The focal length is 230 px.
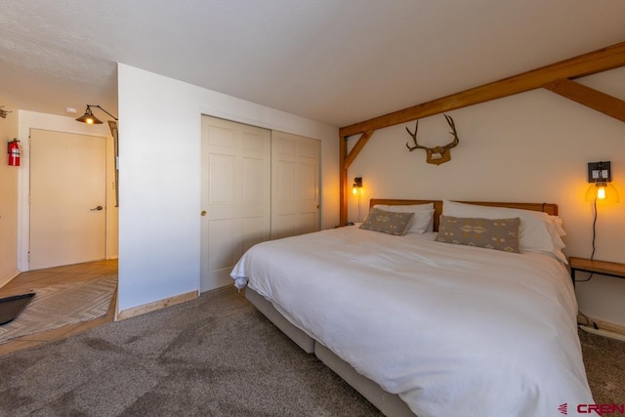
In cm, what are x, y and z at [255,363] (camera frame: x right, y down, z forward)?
(-41, 111, 165)

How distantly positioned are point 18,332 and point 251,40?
3.16 metres

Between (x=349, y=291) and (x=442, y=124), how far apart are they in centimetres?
284

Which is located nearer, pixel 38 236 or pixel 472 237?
pixel 472 237

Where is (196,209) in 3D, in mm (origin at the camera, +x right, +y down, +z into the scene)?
(-1368, 12, 2738)

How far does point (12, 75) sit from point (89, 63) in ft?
3.33

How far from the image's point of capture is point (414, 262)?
173 centimetres

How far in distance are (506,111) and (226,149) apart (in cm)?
335

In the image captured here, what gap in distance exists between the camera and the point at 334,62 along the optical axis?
2215mm

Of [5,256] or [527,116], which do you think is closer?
[527,116]

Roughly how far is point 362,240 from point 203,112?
238 centimetres

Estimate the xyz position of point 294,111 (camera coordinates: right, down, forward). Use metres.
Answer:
(-0.28, -1.48, 3.55)

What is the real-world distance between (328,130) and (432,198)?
7.04 ft

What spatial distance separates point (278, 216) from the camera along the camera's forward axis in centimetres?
365

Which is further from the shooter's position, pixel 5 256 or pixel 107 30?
pixel 5 256

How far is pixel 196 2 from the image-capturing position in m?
1.51

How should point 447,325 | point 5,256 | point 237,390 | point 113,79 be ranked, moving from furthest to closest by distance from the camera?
1. point 5,256
2. point 113,79
3. point 237,390
4. point 447,325

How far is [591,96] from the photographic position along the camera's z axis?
207 cm

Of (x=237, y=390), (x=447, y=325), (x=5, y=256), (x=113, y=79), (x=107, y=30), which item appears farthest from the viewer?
(x=5, y=256)

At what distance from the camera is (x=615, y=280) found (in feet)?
6.78

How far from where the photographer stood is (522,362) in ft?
2.60

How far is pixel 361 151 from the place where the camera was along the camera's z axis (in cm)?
414

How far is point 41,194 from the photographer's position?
3.51 meters
